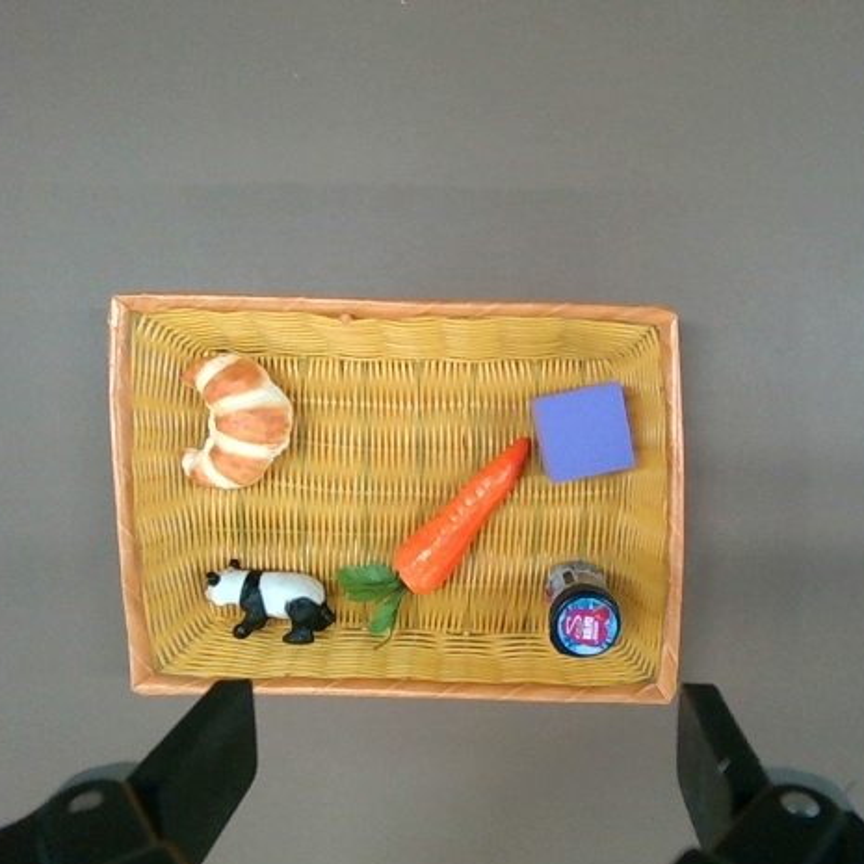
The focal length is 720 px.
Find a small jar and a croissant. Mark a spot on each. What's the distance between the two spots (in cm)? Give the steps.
Small jar: pixel (586, 617), depth ≈ 48.7 cm
Croissant: pixel (251, 417), depth ≈ 50.7 cm
Difference across the image ≈ 27.1 cm
Depth difference = 50.7 - 48.7 = 2.0 cm
Total distance = sqrt(difference across the image^2 + depth difference^2) = sqrt(27.1^2 + 2.0^2) = 27.2 cm
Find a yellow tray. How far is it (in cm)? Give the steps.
Location: (407, 391)
Edges: (116, 492), (682, 504)
Size in the image = sqrt((682 - 116)^2 + (504 - 492)^2) = 566 px
Actual size ≈ 39.5 cm
Distance from the camera = focal length * actual size / size in the image = 720 * 39.5 / 566 = 50.2 cm
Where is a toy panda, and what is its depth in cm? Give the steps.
Location: (285, 595)
Edges: (206, 596), (329, 608)
Size in the image = sqrt((329 - 206)^2 + (608 - 596)^2) = 124 px
Actual size ≈ 9.1 cm
Distance from the camera = focal length * actual size / size in the image = 720 * 9.1 / 124 = 52.8 cm
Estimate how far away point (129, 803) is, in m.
0.104
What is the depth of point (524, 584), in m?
0.570
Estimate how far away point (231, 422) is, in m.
0.507
